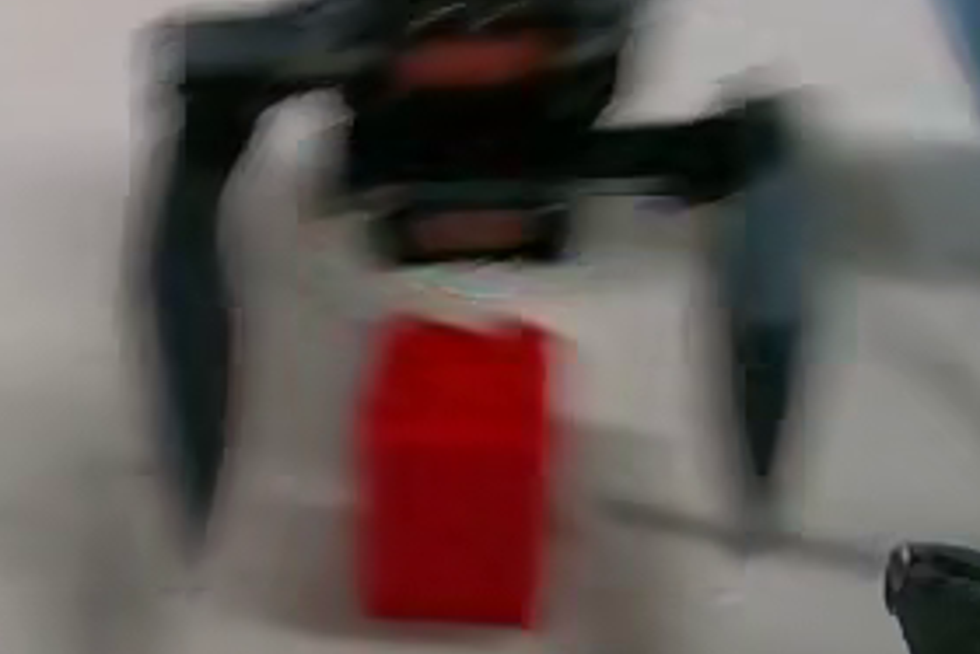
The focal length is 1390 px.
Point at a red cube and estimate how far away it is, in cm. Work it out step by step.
Location: (453, 470)
Opposite edges: (455, 323), (455, 624)
Apparent size = 624 - 323 = 301 px
Physical size ~ 4.7 cm
Depth = focal length * physical size / apparent size = 1390 * 4.7 / 301 = 21.7 cm
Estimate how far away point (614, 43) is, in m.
0.22
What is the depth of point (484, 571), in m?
0.21
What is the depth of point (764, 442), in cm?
21.4
